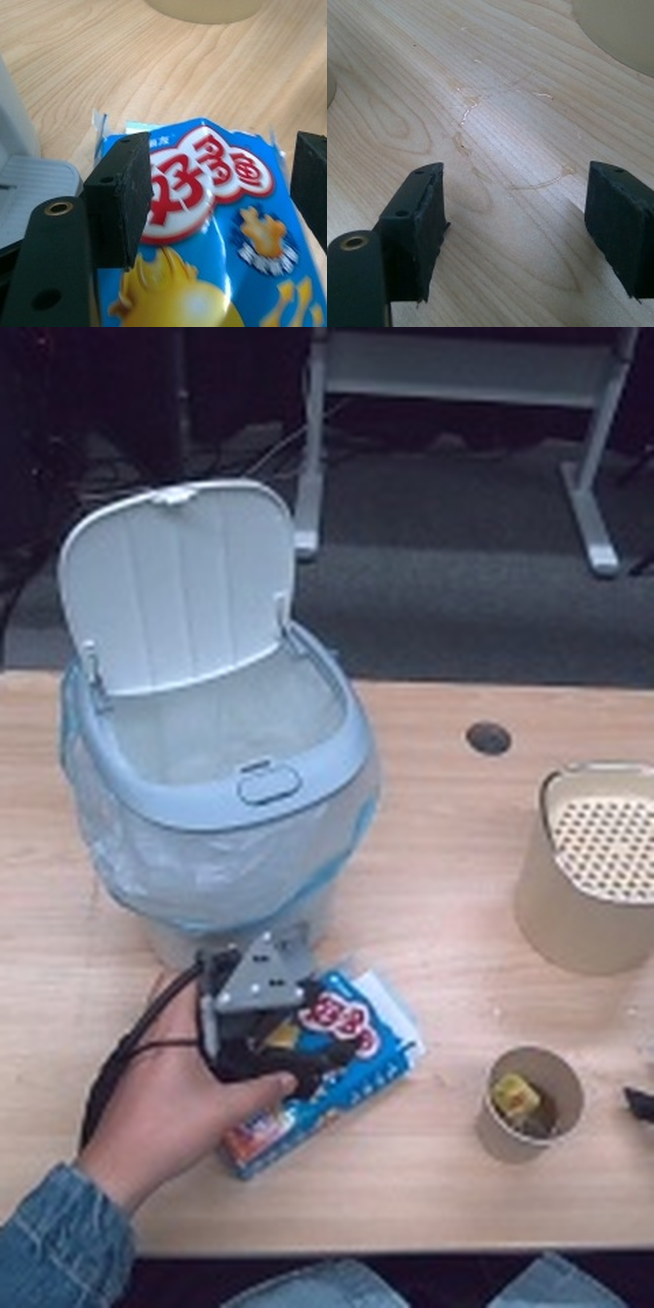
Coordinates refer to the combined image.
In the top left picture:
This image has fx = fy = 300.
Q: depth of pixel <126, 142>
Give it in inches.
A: approx. 3.9 in
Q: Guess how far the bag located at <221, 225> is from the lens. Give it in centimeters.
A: approx. 11.2 cm
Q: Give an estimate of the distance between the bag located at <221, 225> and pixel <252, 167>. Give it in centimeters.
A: approx. 3.8 cm
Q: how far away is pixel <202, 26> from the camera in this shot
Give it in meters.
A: approx. 0.278 m
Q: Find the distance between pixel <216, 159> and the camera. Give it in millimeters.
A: approx. 128 mm
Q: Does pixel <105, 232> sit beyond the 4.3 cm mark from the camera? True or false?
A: true
